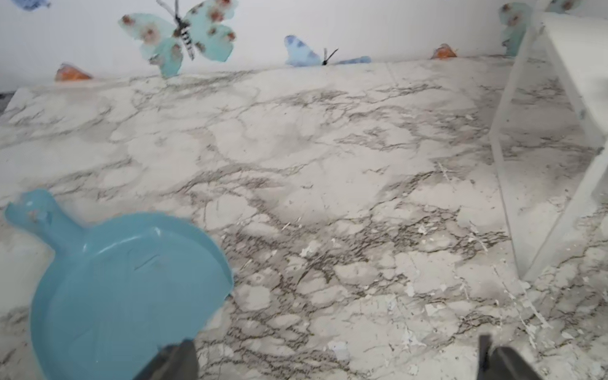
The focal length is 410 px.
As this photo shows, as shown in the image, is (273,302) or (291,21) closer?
(273,302)

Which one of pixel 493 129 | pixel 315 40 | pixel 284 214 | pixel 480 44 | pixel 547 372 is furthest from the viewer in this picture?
pixel 480 44

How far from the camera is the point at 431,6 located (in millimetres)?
570

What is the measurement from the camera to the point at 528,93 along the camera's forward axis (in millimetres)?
568

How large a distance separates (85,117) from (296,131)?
26.1 centimetres

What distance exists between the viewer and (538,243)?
1.336 ft

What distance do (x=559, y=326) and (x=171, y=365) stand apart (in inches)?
14.49

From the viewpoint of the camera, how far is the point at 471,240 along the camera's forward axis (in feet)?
1.346

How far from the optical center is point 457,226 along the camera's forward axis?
16.54 inches

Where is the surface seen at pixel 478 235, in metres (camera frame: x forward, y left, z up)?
(0.415, -0.177, -0.041)

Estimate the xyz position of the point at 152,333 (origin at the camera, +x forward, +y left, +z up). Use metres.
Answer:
(0.354, 0.117, -0.102)

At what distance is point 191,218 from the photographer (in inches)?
16.81

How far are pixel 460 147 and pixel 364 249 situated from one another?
191 millimetres

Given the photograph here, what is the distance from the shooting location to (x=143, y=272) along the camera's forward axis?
38.5cm

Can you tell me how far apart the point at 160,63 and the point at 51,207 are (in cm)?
26.4

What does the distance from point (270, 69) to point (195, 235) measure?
11.43 inches

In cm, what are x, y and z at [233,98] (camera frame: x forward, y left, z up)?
(55.0, 9.2, 11.6)

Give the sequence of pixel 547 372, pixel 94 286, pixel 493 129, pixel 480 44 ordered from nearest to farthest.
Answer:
pixel 547 372 → pixel 94 286 → pixel 493 129 → pixel 480 44

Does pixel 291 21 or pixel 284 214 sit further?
pixel 291 21

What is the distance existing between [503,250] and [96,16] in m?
0.542

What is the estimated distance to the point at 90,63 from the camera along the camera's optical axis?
0.567 m

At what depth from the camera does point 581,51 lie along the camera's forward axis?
333 millimetres

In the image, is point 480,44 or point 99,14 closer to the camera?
point 99,14
